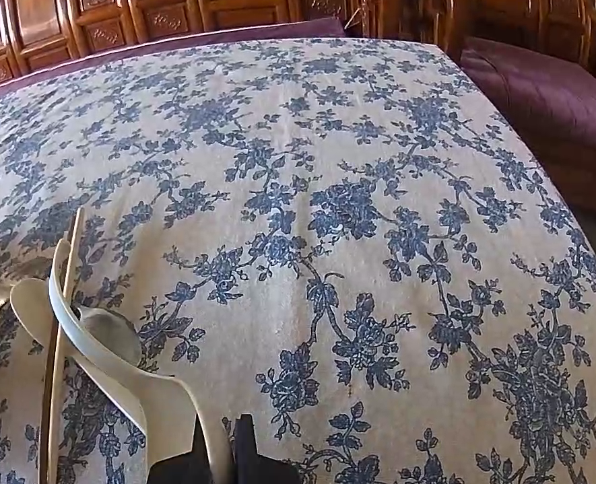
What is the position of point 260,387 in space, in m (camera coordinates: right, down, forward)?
(-0.017, 0.070, 0.191)

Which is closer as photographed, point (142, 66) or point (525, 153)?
point (525, 153)

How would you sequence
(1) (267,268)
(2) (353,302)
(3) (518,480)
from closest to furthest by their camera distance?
(3) (518,480)
(2) (353,302)
(1) (267,268)

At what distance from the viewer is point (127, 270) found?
252 mm

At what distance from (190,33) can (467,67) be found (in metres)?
0.843

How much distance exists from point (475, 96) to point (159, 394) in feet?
1.588

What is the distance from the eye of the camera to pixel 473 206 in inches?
11.61

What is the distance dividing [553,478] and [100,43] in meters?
1.509

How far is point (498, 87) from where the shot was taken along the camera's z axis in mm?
717

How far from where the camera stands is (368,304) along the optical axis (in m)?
0.228

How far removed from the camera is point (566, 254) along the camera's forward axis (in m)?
0.261

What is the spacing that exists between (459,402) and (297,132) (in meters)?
0.272

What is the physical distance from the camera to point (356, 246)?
0.262 m

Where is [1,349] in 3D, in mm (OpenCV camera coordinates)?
(-187, 62, 208)

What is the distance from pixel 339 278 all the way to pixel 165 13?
125.2 cm

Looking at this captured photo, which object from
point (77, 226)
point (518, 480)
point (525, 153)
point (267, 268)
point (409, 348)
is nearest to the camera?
point (518, 480)

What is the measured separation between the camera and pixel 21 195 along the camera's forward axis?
34.0 centimetres

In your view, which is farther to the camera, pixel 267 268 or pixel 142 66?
pixel 142 66

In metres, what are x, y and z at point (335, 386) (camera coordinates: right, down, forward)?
(0.019, 0.069, 0.192)

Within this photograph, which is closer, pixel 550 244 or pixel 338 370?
pixel 338 370

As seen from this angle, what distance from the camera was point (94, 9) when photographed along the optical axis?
1.117 m

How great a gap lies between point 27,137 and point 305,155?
14.48 inches

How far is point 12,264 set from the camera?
0.266 metres
